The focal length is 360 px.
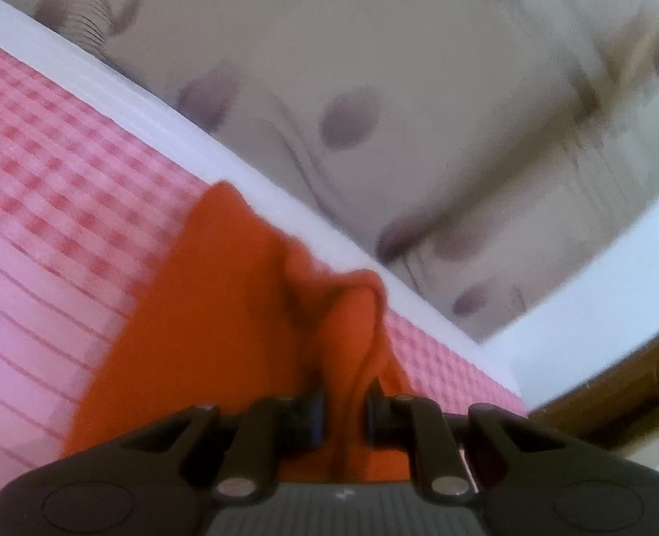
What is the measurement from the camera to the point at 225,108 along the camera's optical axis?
34.6 cm

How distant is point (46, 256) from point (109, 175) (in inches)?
3.65

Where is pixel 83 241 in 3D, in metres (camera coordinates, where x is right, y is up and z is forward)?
(-0.162, 0.020, 0.201)

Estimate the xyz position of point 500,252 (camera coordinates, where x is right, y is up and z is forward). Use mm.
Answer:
(214, 22, 423)

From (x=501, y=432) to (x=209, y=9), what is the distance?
378 mm

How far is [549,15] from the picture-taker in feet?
0.788

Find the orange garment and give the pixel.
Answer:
(231, 319)

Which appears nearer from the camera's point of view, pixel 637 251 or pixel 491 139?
pixel 491 139

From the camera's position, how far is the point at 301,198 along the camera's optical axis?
1.370 feet

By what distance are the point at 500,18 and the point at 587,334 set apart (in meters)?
0.587

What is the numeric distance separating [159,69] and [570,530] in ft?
1.395

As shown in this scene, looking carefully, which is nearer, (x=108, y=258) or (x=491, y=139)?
(x=108, y=258)

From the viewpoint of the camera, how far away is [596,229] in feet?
1.292

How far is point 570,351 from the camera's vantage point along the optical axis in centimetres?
60.6

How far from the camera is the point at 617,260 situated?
1.457 feet

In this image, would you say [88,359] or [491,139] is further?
[491,139]

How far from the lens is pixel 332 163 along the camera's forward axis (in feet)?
1.273

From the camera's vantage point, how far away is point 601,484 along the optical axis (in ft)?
0.149
